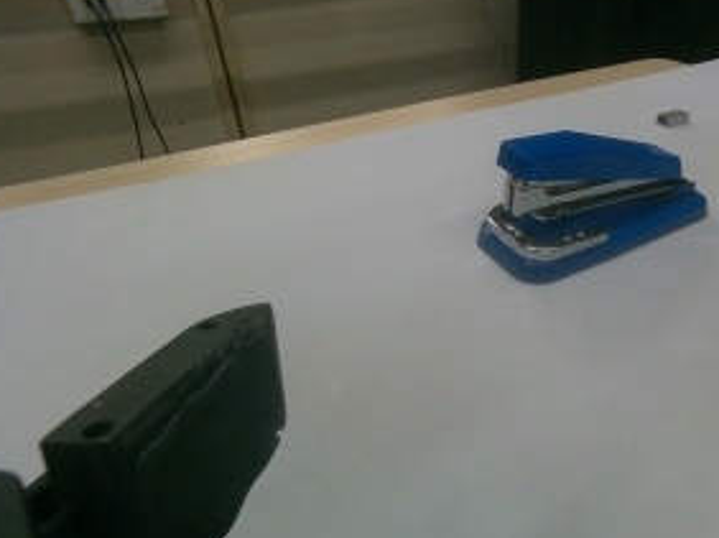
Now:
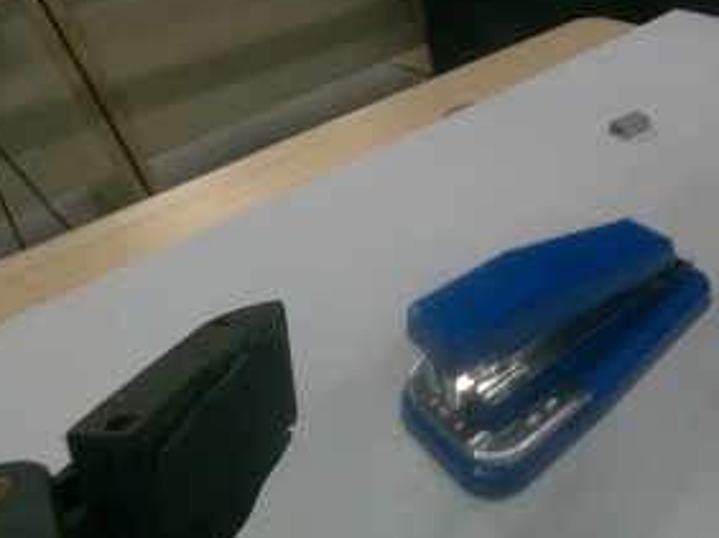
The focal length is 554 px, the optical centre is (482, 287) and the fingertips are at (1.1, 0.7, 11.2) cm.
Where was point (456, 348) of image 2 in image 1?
[527, 161]
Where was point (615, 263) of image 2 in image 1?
[637, 154]
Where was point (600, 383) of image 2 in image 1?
[615, 234]
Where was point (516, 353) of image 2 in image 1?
[562, 194]
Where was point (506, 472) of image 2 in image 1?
[544, 264]
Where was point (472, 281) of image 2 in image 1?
[541, 137]
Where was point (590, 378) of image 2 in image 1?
[608, 229]
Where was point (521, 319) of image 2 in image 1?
[569, 159]
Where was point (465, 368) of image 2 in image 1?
[530, 181]
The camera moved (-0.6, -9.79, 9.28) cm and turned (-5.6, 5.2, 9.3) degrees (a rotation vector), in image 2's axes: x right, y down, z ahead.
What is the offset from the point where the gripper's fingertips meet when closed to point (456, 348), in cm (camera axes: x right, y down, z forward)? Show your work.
In image 1: (527, 161)
Lens distortion: small
Corrected for the turn = (527, 161) rotated by (5.6, -5.2, -9.3) degrees = (451, 101)
Shift in y = 101 − 348 = -247 px
Pixels from centre = 101 − 287 = -186 px
Depth = (focal length × move down − pixels from centre × move ahead) / shift = (554 × (-9.79) − (-186) × 9.28) / (-247) = (-5423.66 − (-1726.08)) / (-247) = -3697.58 / (-247) = 15.0 cm
Right of the camera = (x − centre x) × depth / focal length = (456 − 482) × 15.0 / 554 = -0.7 cm
Down from the camera = (y − centre y) × depth / focal length = (348 − 287) × 15.0 / 554 = 1.7 cm
Offset = (right, down, depth) − fingertips = (-0.7, 1.7, 15.0) − (1.1, 0.7, 11.2) = (-1.8, 1.0, 3.8) cm
Would the fingertips close on that exact spot? no
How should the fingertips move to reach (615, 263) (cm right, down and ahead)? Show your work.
In image 1: (637, 154)
Lens distortion: small
Corrected for the turn = (637, 154) rotated by (5.6, -5.2, -9.3) degrees = (560, 79)
Shift in y = 79 − 263 = -184 px
Pixels from centre = 79 − 287 = -208 px
Depth = (focal length × move down − pixels from centre × move ahead) / shift = (554 × (-9.79) − (-208) × 9.28) / (-184) = (-5423.66 − (-1930.24)) / (-184) = -3493.42 / (-184) = 19.0 cm
Right of the camera = (x − centre x) × depth / focal length = (615 − 482) × 19.0 / 554 = 4.6 cm
Down from the camera = (y − centre y) × depth / focal length = (263 − 287) × 19.0 / 554 = -0.8 cm
Offset = (right, down, depth) − fingertips = (4.6, -0.8, 19.0) − (1.1, 0.7, 11.2) = (3.5, -1.5, 7.8) cm
Would the fingertips close on that exact spot? no
